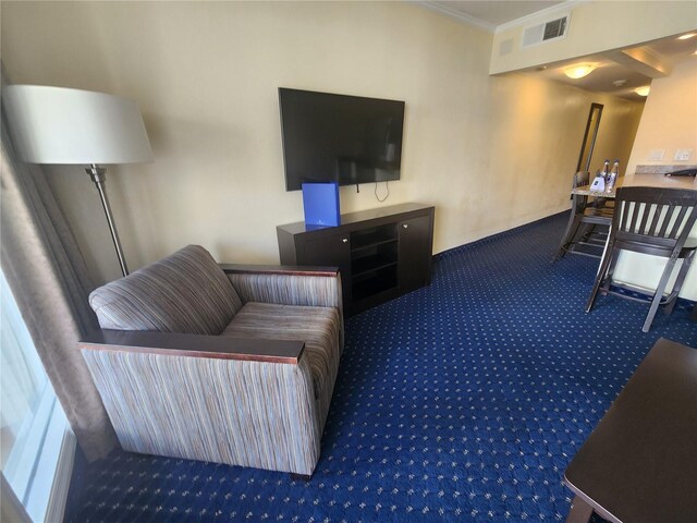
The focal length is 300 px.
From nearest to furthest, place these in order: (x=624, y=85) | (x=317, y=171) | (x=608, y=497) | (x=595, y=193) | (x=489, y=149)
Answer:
(x=608, y=497) < (x=317, y=171) < (x=595, y=193) < (x=489, y=149) < (x=624, y=85)

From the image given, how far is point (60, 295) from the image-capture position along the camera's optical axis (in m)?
1.16

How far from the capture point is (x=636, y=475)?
0.82m

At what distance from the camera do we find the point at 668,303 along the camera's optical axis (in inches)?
90.5

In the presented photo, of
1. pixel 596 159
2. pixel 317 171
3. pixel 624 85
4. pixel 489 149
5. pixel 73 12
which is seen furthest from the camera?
pixel 596 159

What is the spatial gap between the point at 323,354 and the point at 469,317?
149cm

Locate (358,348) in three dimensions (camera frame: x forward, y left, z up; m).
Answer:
(2.06, -0.07, -0.60)

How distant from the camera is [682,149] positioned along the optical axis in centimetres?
356

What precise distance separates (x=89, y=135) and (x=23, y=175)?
0.33 meters

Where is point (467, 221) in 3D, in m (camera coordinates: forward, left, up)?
(3.74, -1.49, 0.50)

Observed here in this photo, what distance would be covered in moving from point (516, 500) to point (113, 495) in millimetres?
1607

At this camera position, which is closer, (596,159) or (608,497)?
(608,497)

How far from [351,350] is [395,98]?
2150mm

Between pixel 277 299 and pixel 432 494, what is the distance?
3.93 feet

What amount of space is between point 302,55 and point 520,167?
342cm

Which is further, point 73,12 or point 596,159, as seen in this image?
point 596,159

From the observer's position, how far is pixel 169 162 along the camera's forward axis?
5.79ft

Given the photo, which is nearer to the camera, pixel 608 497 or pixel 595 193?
pixel 608 497

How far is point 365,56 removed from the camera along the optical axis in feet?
7.71

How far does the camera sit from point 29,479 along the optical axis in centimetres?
108

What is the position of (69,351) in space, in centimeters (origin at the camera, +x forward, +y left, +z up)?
(121, 113, -36)

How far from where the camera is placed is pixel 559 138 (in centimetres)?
467

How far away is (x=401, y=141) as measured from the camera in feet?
8.81
